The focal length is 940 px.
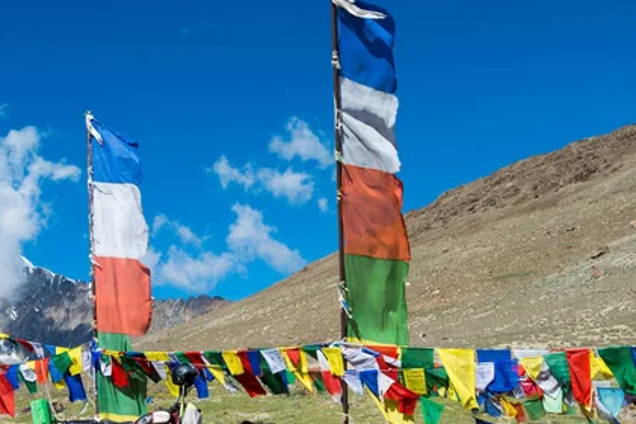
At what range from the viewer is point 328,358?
15.4 m

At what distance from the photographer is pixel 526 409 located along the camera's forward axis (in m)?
14.9

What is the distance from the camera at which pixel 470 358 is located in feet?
48.9

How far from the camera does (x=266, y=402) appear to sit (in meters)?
22.6

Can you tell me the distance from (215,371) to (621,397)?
7.03 m

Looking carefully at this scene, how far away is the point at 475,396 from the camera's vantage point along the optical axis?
14.8 m

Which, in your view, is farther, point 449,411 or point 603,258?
point 603,258

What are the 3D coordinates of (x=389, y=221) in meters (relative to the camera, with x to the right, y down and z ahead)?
(1.21, 0.15, 15.97)

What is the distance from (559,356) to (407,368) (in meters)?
2.45

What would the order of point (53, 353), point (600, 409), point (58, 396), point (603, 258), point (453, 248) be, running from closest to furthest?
1. point (600, 409)
2. point (53, 353)
3. point (58, 396)
4. point (603, 258)
5. point (453, 248)

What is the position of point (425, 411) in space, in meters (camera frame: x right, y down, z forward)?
(1.71, 3.18, 14.94)

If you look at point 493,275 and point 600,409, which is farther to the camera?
point 493,275

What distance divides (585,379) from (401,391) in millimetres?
2903

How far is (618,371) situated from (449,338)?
31.7 metres

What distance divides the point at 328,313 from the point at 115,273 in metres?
45.7

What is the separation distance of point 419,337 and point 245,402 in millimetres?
26672

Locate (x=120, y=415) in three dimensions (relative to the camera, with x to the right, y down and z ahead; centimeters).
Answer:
(-372, 384, 1780)

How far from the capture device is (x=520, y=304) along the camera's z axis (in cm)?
5118

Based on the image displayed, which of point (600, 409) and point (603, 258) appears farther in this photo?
point (603, 258)

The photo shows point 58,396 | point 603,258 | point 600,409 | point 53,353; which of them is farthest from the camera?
point 603,258

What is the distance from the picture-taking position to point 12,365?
1757 centimetres

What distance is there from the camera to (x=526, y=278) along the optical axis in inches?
2463

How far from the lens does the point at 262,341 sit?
6205 centimetres
